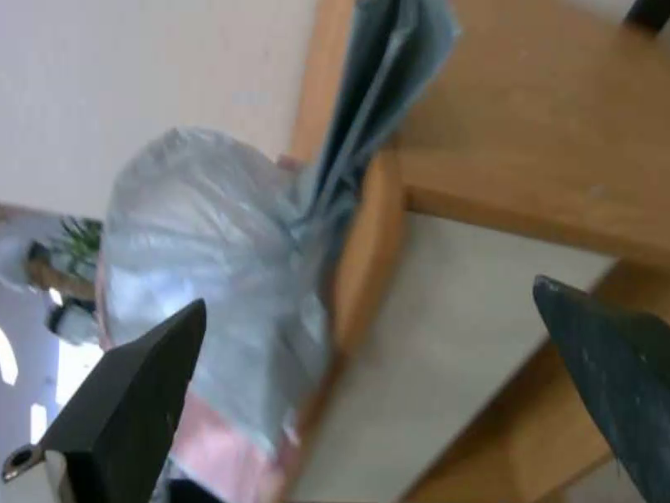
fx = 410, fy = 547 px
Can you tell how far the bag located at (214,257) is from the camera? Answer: Looks like 10.6 in.
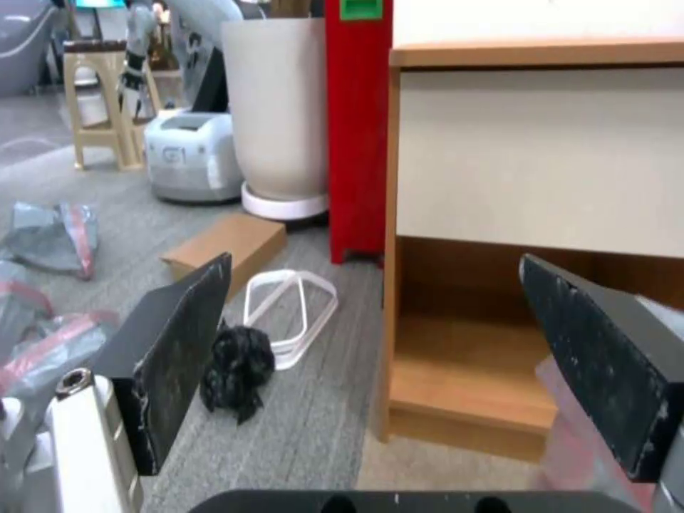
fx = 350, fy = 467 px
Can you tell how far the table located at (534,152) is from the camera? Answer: Looks like 14.6 in.
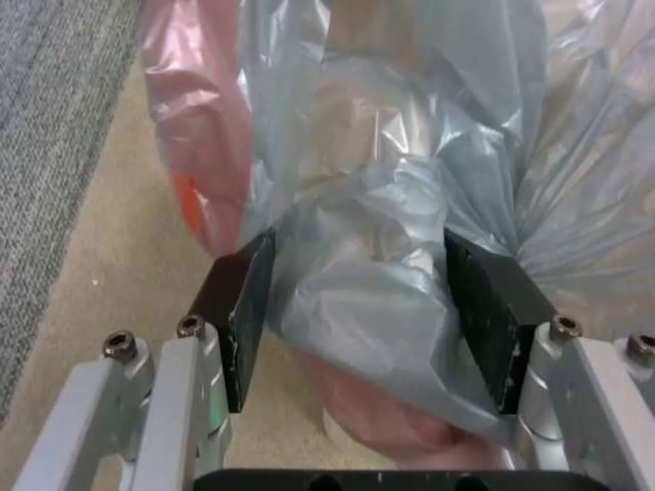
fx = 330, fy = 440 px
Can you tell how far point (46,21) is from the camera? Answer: Looks like 16.0 in.
